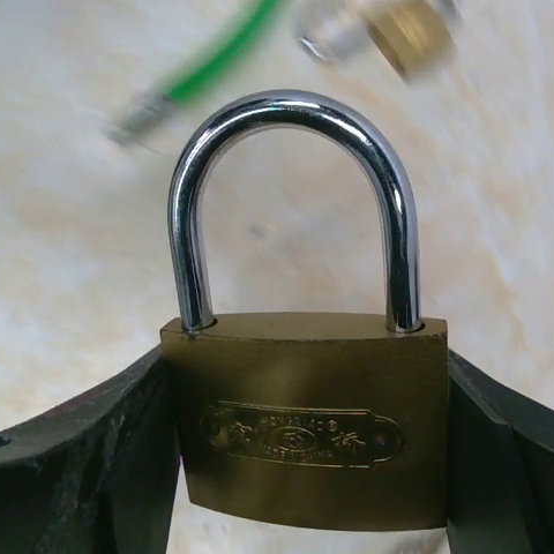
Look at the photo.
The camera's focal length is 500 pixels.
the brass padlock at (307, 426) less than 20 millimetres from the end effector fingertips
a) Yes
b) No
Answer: b)
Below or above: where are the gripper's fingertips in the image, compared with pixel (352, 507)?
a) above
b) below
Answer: a)
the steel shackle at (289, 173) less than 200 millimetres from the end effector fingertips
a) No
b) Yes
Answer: b)
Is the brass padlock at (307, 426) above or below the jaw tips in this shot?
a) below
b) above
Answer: a)
